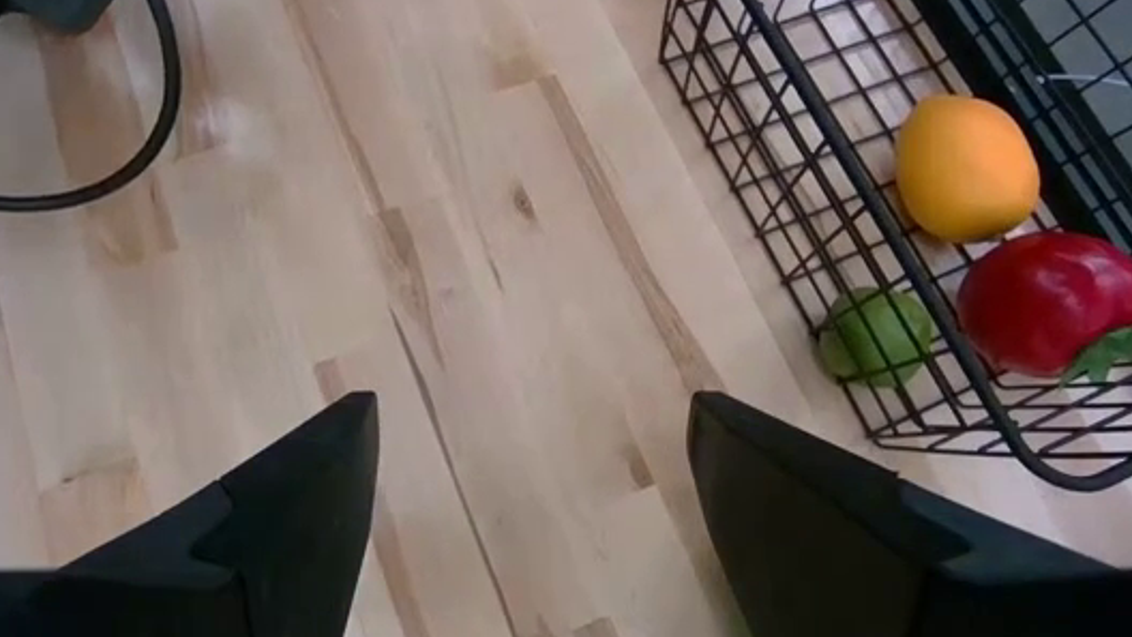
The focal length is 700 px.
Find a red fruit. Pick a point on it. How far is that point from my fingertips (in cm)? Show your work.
Where the fingertips would meet: pixel (550, 428), depth ≈ 10.9 cm
Red fruit: pixel (1058, 299), depth ≈ 30.0 cm
Forward = object depth − fingertip depth = 30.0 − 10.9 = 19.1 cm
Right of the fingertips ≈ 24.1 cm
Down from the fingertips ≈ -2.3 cm
Distance = √(forward² + right² + down²) = √(19.1² + 24.1² + (-2.3)²) = 30.8 cm
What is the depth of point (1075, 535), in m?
0.33
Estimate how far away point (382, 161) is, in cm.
36.7
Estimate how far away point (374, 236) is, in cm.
35.5
